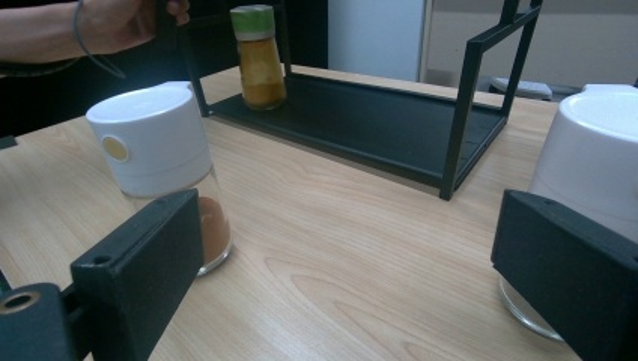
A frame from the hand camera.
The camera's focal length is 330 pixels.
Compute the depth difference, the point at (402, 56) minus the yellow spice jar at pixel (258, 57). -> That's about 1.264 m.
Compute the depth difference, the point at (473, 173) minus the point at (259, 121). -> That's about -0.140 m.
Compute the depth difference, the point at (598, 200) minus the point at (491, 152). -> That's about -0.232 m.
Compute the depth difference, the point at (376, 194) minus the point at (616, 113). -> That's about 0.171 m.
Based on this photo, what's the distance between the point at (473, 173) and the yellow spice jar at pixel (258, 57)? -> They're about 0.331 m apart.
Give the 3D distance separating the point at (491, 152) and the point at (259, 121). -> approx 0.311 m
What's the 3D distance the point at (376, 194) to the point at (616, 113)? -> Best guess: 0.194 m.
